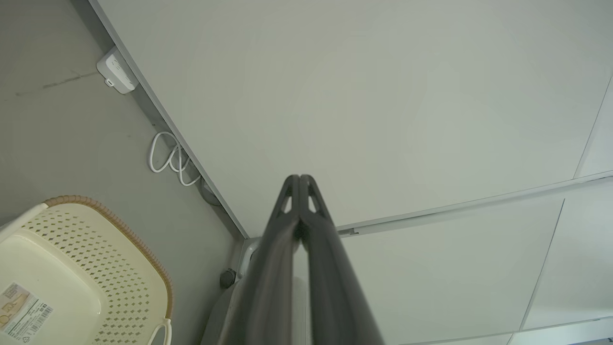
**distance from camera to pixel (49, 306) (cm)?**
35.6 cm

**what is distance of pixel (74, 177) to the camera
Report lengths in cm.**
46.0 cm

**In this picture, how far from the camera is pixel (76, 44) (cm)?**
51.8 cm

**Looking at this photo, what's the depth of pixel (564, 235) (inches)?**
33.2 in

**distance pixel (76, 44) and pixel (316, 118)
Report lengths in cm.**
60.0 cm

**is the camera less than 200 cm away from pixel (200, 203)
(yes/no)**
yes

